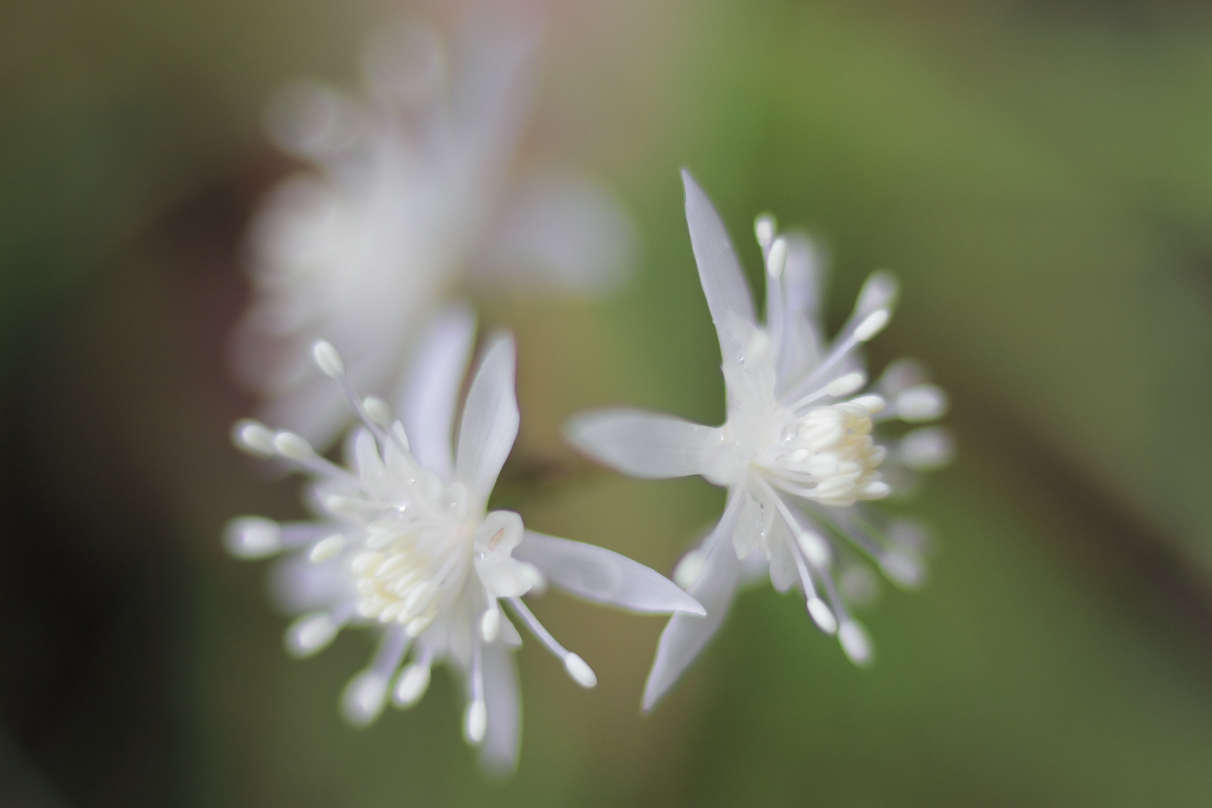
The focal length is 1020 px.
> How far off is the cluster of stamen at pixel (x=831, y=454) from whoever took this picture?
About 0.027 metres
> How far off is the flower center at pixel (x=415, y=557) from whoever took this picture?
About 0.029 metres
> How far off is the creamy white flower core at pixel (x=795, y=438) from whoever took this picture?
About 0.028 metres
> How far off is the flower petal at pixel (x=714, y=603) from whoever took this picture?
About 0.026 metres
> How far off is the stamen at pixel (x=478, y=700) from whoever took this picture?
About 0.028 metres
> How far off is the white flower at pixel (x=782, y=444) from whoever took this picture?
About 0.028 metres
